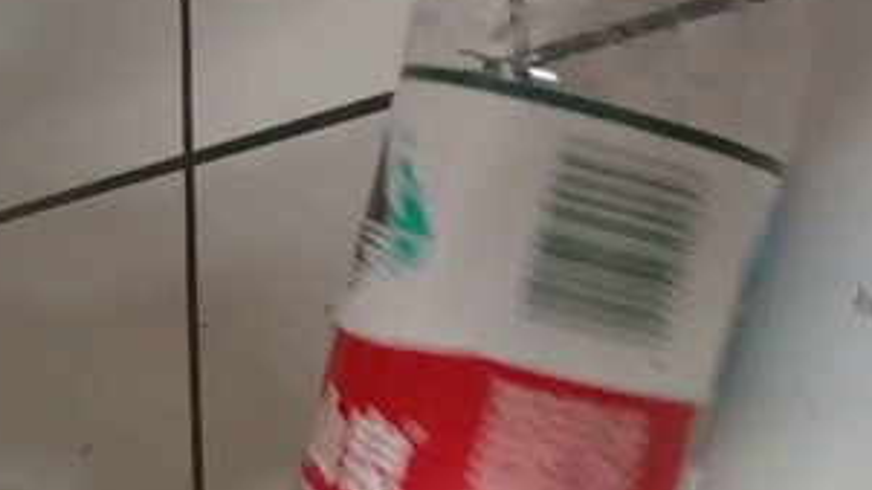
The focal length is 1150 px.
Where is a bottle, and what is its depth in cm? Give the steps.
Location: (609, 39)
Endpoints: (377, 179), (745, 272)
Span in the image = sqrt((745 - 377)^2 + (272 - 179)^2) = 380 px
Physical span: about 5.6 cm
Distance = focal length * physical span / span in the image = 1150 * 5.6 / 380 = 16.9 cm
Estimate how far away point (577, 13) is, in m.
0.168
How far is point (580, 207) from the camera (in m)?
0.157
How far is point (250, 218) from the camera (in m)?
0.272
